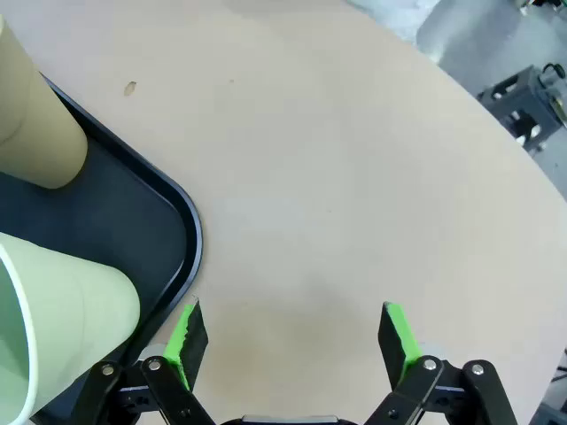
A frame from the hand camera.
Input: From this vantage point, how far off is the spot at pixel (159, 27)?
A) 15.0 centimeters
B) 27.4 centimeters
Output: B) 27.4 centimeters
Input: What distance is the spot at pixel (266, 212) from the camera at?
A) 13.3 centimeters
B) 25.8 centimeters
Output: B) 25.8 centimeters
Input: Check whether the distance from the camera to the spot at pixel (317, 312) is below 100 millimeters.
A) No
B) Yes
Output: A) No
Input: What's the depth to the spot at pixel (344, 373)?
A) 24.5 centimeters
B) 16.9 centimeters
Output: A) 24.5 centimeters
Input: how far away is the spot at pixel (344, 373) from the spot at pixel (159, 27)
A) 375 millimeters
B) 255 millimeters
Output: A) 375 millimeters
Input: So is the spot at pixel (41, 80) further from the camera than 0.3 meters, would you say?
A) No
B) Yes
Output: A) No
